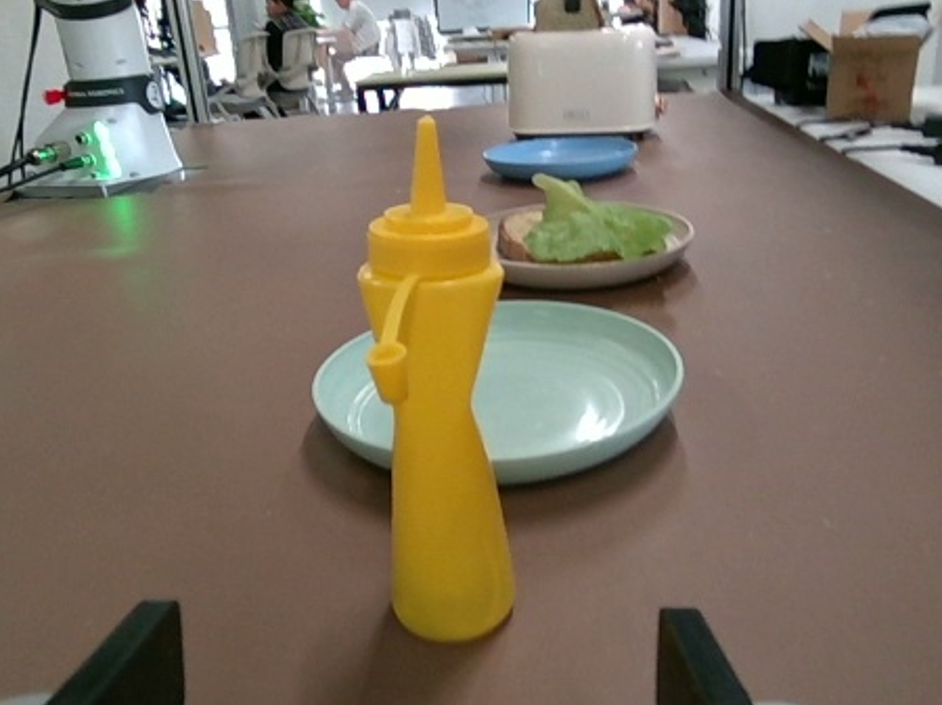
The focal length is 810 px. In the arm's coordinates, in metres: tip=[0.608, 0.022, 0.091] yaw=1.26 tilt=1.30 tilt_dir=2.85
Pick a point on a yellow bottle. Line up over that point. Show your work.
Yellow bottle: at (430, 281)
Going straight down, the gripper lands: below the picture
Offset right in the picture ~ 0.001 m
Offset up in the picture ~ 0.098 m
Picture right, in the arm's axes = (cos(yaw), sin(yaw)) = (cos(1.26), sin(1.26)) = (0.306, 0.952)
Picture up, in the arm's axes = (-sin(yaw), cos(yaw)) = (-0.952, 0.306)
Move = offset right * picture right + offset up * picture up = 0.001 * (0.306, 0.952) + 0.098 * (-0.952, 0.306) = (-0.093, 0.031) m
Target = tip + move = (0.608, 0.022) + (-0.093, 0.031) = (0.515, 0.053) m
Length of the move = sqrt((-0.093)**2 + 0.031**2) = 0.098 m
Lined up before moving (within 0.02 m)? 0.098 >= 0.02, so no
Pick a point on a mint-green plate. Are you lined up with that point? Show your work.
Mint-green plate: at (580, 381)
Going straight down, the gripper lands: below the picture
Offset right in the picture ~ 0.064 m
Offset up in the picture ~ 0.281 m
Picture right, in the arm's axes = (cos(yaw), sin(yaw)) = (cos(1.26), sin(1.26)) = (0.306, 0.952)
Picture up, in the arm's axes = (-sin(yaw), cos(yaw)) = (-0.952, 0.306)
Move = offset right * picture right + offset up * picture up = 0.064 * (0.306, 0.952) + 0.281 * (-0.952, 0.306) = (-0.248, 0.147) m
Target = tip + move = (0.608, 0.022) + (-0.248, 0.147) = (0.360, 0.169) m
Length of the move = sqrt((-0.248)**2 + 0.147**2) = 0.288 m
Lined up (within 0.02 m)? 0.288 >= 0.02, so no
